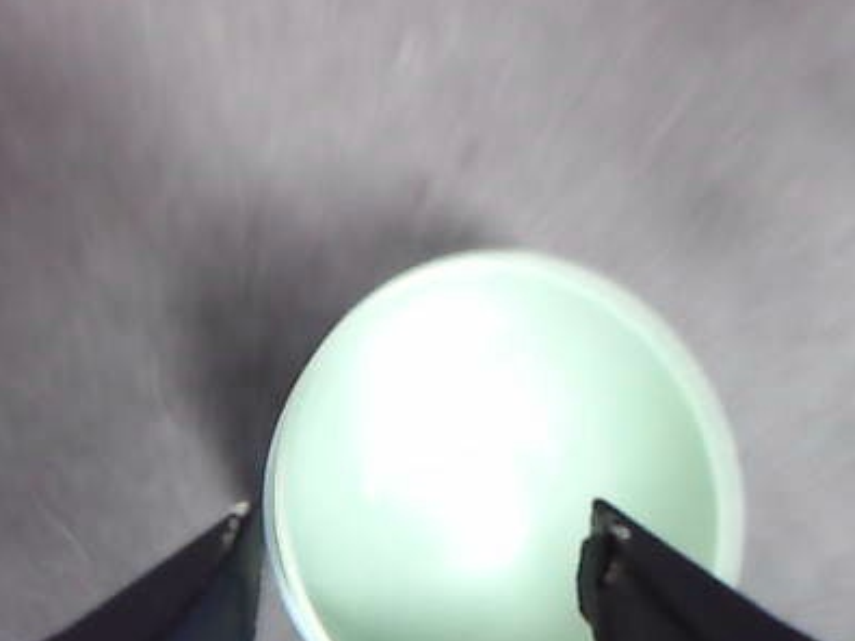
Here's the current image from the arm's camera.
[INFO] the top green bowl at x=501, y=499 left or right of hand: right
[INFO] the top green bowl at x=501, y=499 forward distance from tips along the approach axis: 19 cm
